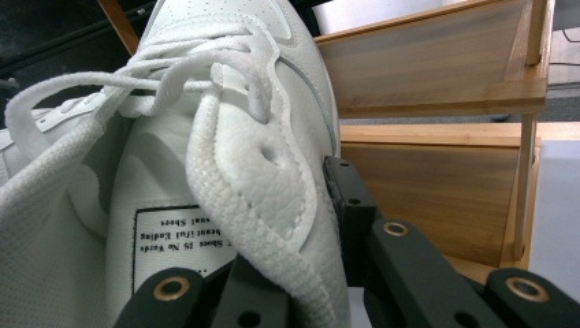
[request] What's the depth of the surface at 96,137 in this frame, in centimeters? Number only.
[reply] 8.7
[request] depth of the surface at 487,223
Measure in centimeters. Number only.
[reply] 31.0
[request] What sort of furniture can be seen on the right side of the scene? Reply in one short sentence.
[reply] There is a wooden rack or shelf unit on the right.
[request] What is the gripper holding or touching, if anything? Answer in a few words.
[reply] a white lace-up sneaker
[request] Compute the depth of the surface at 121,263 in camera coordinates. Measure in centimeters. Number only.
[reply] 9.2
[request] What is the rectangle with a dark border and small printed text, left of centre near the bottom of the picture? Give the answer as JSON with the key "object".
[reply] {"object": "printed label"}
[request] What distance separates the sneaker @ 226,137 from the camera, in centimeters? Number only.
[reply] 7.3
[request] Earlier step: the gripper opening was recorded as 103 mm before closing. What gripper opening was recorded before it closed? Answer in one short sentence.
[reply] The recorded gripper opening was 103 mm.
